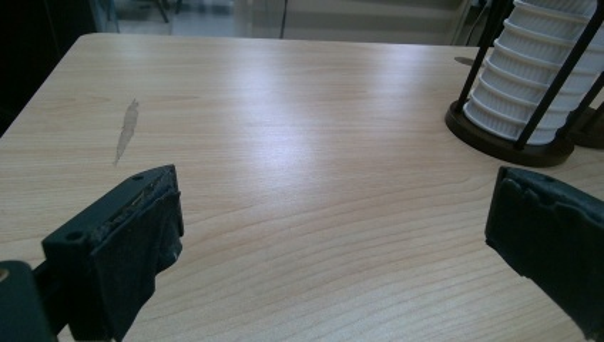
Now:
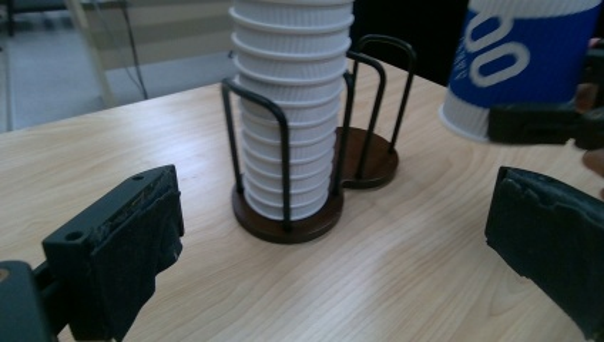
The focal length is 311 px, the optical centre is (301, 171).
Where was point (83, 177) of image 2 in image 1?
[303, 74]
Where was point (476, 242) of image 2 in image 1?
out of view
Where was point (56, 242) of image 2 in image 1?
on the gripper
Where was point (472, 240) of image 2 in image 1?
out of view
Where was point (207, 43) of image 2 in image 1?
[343, 38]
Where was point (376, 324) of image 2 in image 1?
out of view
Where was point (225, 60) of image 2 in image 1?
hidden
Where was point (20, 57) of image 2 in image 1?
[181, 30]
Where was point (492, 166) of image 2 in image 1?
out of view
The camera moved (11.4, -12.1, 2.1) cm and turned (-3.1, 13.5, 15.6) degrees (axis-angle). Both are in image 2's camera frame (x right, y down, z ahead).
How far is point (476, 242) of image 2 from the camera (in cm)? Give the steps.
Match in image 1: out of view, so can't triangulate
Depth ~ 27.5 cm
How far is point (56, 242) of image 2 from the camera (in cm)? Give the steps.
Match in image 1: it moves with the camera, so can't triangulate
Depth ~ 5.3 cm
